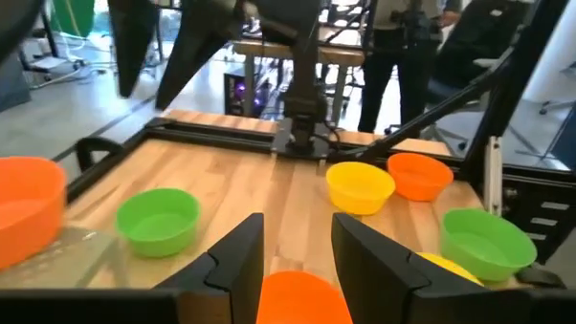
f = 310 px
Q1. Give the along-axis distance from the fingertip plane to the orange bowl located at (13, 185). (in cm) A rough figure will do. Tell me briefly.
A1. 17 centimetres more.

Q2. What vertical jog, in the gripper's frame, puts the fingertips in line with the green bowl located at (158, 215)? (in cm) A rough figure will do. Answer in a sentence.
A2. In the gripper's frame, the vertical correction needed to align with the green bowl located at (158, 215) is 18 centimetres down.

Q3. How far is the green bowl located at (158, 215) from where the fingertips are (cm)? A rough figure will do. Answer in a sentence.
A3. The green bowl located at (158, 215) is 45 centimetres away.

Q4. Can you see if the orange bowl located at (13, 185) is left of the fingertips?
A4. Yes

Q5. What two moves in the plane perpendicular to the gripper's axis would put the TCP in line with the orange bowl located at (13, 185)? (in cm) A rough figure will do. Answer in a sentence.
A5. To line the gripper up with the orange bowl located at (13, 185) in its own frame, it should move 25 centimetres to the left and 5 centimetres down.

